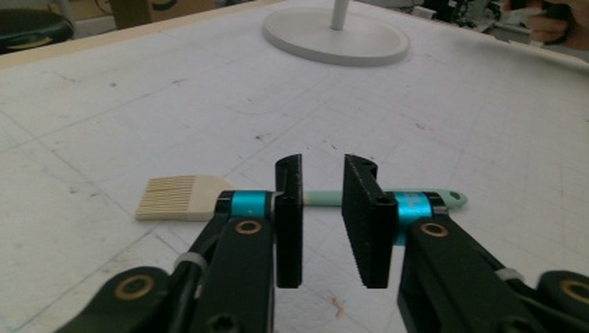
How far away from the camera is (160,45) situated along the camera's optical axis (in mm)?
357

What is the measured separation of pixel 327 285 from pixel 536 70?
46.7cm

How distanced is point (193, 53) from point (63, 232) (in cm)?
25.2

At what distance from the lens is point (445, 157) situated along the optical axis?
0.790 feet

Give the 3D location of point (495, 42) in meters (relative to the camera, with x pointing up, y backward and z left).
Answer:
(0.210, -0.504, -0.338)

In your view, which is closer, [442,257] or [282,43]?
[442,257]

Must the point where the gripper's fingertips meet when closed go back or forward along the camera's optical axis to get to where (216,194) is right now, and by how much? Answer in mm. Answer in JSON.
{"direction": "forward", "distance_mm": 70}

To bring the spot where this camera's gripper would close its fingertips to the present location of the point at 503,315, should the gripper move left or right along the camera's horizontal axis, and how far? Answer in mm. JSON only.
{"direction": "right", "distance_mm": 23}

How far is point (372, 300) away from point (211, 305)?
11.9 centimetres

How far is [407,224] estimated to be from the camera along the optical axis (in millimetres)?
77

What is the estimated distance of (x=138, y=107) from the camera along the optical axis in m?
0.253

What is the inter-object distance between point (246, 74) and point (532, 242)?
0.280 metres

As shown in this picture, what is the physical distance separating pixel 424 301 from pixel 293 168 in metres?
0.049

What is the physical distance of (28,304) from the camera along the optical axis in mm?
129

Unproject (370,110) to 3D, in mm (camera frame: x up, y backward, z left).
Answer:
(54, -287, -72)

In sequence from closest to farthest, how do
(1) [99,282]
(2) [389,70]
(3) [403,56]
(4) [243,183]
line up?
1. (1) [99,282]
2. (4) [243,183]
3. (2) [389,70]
4. (3) [403,56]

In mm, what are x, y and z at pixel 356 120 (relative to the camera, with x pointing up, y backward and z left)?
(42, -271, -55)

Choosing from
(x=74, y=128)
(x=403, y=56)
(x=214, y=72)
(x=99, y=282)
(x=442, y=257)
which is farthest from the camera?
(x=403, y=56)

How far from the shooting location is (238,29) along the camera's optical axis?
42.6cm

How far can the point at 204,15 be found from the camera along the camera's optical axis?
46.0 cm

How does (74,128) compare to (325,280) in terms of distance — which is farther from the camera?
(74,128)

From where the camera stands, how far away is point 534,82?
15.13 inches

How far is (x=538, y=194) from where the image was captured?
21.8 cm

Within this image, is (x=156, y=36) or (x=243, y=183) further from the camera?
(x=156, y=36)

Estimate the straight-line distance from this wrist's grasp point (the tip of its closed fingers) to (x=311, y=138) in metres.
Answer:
0.134

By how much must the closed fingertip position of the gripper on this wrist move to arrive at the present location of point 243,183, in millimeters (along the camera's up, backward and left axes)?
(-4, -83, 43)

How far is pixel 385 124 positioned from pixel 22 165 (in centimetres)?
26.9
